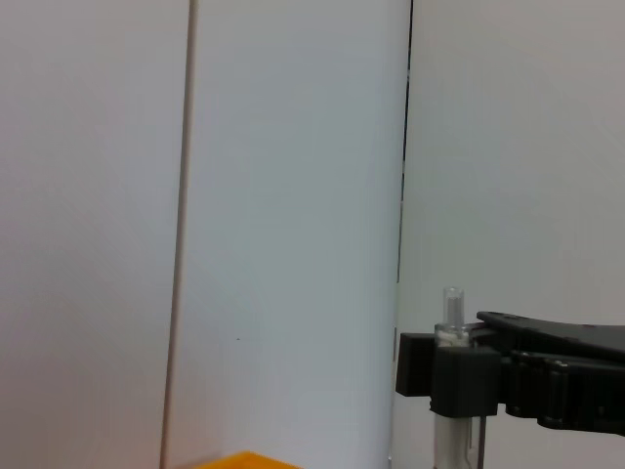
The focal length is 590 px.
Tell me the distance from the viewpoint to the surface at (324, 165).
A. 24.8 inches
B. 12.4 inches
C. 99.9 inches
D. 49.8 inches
A

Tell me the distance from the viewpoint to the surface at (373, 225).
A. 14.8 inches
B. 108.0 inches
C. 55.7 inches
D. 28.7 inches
D

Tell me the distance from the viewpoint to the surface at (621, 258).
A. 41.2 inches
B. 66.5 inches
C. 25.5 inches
C

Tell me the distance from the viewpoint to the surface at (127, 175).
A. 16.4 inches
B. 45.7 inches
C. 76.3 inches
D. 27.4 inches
A

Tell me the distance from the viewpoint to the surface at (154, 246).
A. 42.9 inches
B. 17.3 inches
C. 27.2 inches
B

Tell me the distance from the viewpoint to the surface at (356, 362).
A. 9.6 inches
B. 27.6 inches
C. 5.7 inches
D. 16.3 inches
B

